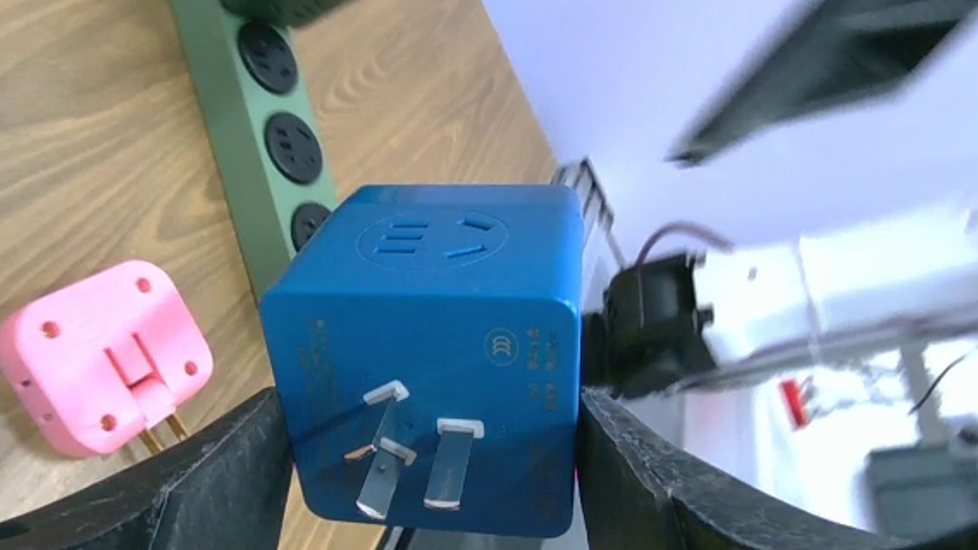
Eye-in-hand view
If the robot picked up the teal power strip, would it need to carry it left or right to reach the plug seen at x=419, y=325?
Right
Does the plug need to move down or up in the image so that it reaches the teal power strip?
Up
Would the plug turn out narrow enough for fingers spreading to 3 cm?
No
versus the teal power strip, is the plug farther or closer in camera depth?
Closer
